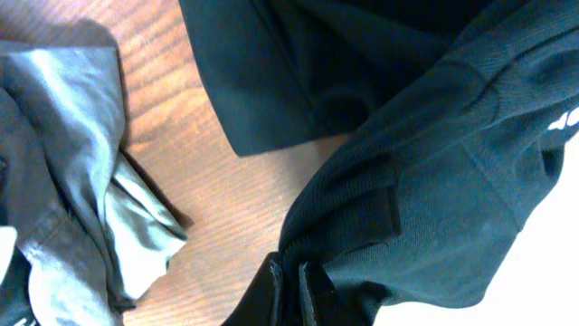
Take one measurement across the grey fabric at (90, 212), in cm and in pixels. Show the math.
Actual size ≈ 20.2 cm
Edges: (39, 49), (121, 309)
Apparent size = √((121 − 39)² + (309 − 49)²) = 273 px
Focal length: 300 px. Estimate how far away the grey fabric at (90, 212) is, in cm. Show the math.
Distance = focal length × actual size / apparent size = 300 × 20.2 / 273 = 22.2 cm
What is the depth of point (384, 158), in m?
0.107
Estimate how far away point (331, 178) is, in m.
0.102
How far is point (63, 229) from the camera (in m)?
0.189
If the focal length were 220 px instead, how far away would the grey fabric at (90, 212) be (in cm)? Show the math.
Distance = focal length × actual size / apparent size = 220 × 20.2 / 273 = 16.3 cm
